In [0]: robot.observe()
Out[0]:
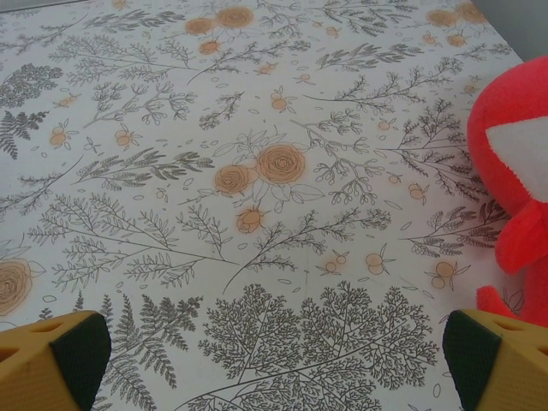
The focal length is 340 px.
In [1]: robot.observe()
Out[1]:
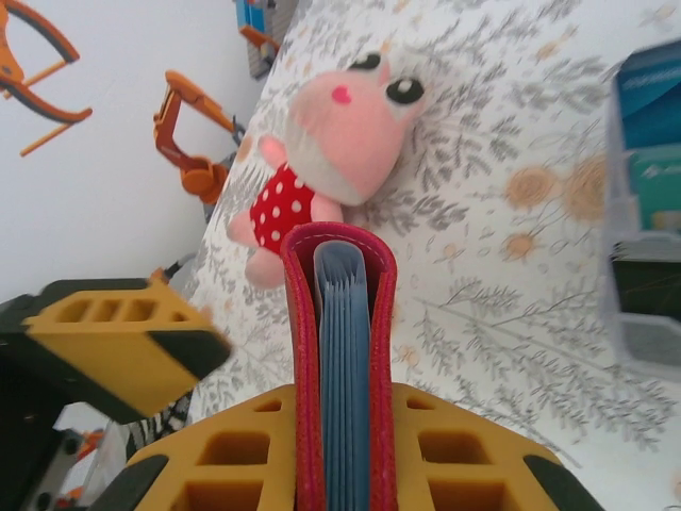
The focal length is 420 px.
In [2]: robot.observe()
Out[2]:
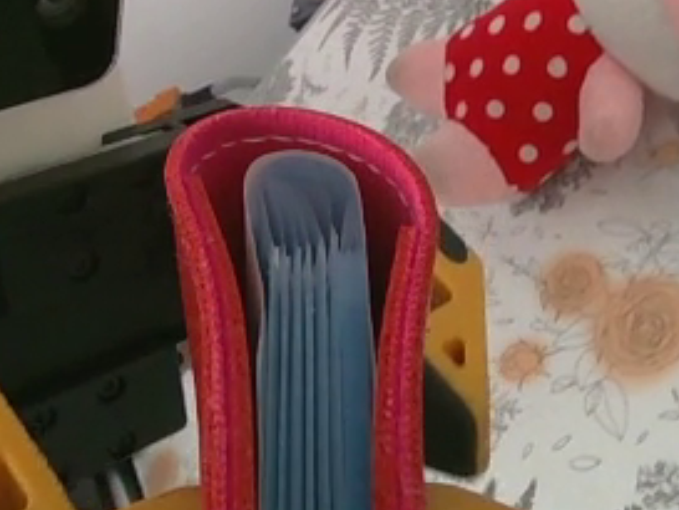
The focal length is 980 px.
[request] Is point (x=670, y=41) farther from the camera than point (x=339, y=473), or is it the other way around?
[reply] My answer is point (x=670, y=41).
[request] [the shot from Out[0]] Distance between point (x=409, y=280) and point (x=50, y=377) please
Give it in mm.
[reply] 208 millimeters or so.
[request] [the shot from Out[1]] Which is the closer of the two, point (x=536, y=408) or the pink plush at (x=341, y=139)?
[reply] point (x=536, y=408)
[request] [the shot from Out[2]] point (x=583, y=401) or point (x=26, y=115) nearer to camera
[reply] Point (x=26, y=115), I think.
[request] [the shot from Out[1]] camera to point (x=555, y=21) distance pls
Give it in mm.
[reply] About 280 millimeters from the camera.
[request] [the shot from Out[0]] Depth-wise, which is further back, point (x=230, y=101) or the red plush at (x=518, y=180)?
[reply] That would be point (x=230, y=101).
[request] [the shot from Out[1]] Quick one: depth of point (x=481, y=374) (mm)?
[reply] Approximately 248 millimeters.
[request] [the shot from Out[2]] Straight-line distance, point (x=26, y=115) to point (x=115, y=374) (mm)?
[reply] I get 59 millimeters.
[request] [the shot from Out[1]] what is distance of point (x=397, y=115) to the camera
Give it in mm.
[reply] About 308 millimeters from the camera.
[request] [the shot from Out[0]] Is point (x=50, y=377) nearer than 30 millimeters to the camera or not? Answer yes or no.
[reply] no
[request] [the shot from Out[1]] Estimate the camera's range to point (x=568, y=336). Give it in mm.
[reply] 219 millimeters from the camera.
